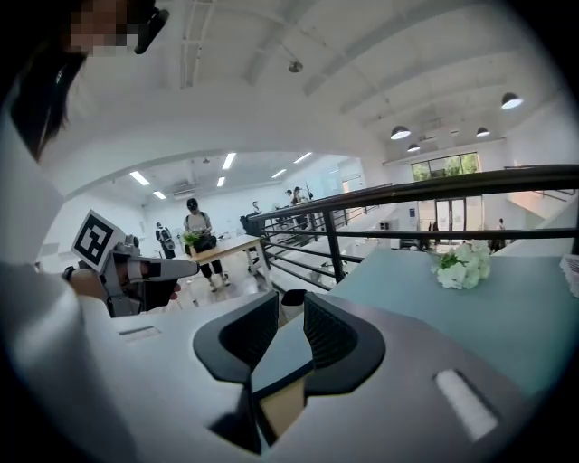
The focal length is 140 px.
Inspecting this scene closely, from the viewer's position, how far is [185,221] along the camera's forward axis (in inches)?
69.96

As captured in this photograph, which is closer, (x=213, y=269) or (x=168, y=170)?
(x=213, y=269)

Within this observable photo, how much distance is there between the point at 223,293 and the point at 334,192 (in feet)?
14.885

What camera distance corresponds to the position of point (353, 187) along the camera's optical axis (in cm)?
445.6

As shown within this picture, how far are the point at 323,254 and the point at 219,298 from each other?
1.634 m

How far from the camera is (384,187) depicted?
0.550 meters

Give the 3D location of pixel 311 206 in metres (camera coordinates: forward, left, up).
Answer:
(0.943, -0.154, 0.127)

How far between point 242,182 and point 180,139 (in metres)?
3.885

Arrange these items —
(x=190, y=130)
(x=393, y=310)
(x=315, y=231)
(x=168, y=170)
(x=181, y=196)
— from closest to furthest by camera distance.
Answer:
(x=393, y=310), (x=315, y=231), (x=190, y=130), (x=168, y=170), (x=181, y=196)

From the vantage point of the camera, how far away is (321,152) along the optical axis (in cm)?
298.7

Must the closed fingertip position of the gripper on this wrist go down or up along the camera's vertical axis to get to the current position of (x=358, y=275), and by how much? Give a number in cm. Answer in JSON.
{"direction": "down", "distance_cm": 11.6}

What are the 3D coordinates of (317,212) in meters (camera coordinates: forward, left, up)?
(0.939, -0.192, 0.089)

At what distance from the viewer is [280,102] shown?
2208mm

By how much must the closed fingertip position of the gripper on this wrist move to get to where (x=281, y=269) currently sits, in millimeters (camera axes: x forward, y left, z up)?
(1603, 94, -520)

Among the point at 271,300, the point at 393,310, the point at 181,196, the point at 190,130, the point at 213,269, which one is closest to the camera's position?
the point at 271,300

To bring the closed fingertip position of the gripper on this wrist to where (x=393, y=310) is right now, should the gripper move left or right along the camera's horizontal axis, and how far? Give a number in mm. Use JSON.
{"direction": "right", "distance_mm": 239}

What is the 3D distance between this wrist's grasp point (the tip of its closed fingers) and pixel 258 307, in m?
0.033

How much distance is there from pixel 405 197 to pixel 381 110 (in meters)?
4.350

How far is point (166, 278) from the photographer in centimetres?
14.9

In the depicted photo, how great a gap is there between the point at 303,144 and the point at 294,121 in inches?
20.49

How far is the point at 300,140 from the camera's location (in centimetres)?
261.1

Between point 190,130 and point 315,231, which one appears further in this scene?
point 190,130

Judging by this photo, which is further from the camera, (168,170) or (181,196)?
(181,196)

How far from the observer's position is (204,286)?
211.1cm

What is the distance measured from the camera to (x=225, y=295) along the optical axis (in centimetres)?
173.5

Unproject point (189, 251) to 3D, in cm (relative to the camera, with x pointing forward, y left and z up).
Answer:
(146.6, 125.2, -34.1)

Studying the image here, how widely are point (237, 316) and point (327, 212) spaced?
2.835 ft
